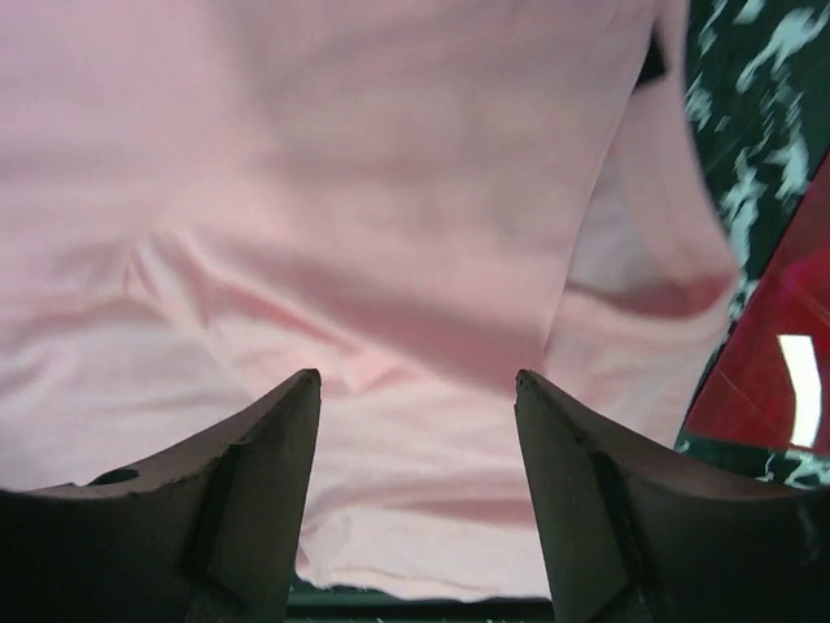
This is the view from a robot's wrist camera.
Prompt: Verify: TCP axis passes within 0.03 metres of the pink cloth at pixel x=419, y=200. Return JSON.
Response: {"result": true}

Prompt: What's the along-axis gap between the gripper tips and the pink cloth (m)? Return JSON.
Response: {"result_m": 0.068}

